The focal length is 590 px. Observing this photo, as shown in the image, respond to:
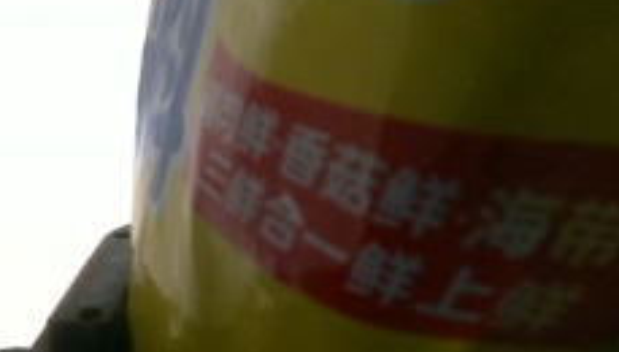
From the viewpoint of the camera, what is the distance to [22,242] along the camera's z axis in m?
0.294

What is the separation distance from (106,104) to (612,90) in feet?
1.156

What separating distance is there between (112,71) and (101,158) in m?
0.057

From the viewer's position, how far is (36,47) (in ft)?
0.872

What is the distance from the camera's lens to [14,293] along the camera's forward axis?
0.979 feet

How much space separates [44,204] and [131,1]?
0.139 m

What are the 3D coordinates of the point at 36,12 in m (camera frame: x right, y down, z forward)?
(-0.123, -0.074, 0.259)

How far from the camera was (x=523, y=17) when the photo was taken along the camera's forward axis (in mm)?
46

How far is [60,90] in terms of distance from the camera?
0.299 metres

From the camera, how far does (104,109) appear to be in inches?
14.25

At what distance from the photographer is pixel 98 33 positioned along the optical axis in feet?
1.078

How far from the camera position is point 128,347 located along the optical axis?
0.080 meters

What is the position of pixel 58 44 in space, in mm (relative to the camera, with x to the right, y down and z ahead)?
(-124, -65, 284)

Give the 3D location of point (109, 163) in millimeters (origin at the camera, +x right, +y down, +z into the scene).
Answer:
(-138, -8, 394)

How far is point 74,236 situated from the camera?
36.4 centimetres

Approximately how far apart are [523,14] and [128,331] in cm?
6.4
